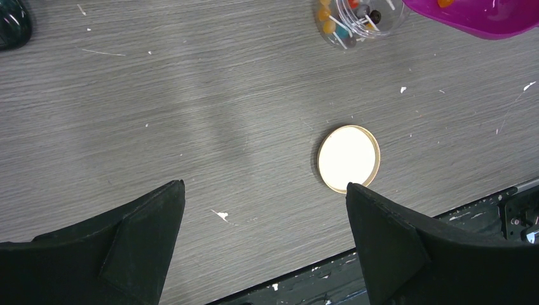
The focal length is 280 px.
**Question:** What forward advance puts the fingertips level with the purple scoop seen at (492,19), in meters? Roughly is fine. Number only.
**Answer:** 0.16

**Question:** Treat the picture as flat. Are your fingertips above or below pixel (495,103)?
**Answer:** below

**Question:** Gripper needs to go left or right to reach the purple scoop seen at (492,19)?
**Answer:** right

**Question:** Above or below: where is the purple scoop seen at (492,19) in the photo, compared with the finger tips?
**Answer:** above

